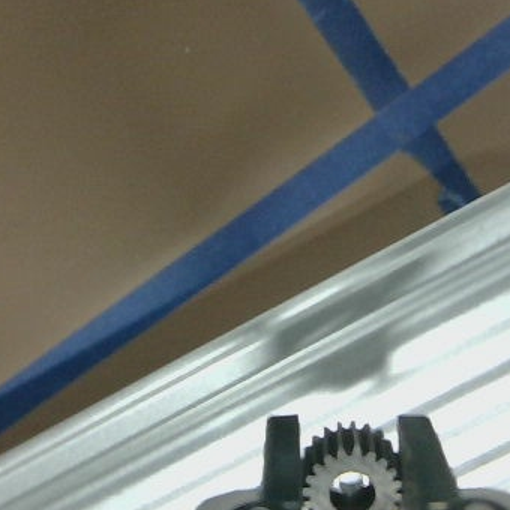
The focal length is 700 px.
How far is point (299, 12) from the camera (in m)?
0.160
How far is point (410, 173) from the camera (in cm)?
16.7
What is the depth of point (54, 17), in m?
0.159
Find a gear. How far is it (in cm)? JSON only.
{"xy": [351, 479], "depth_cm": 14.0}
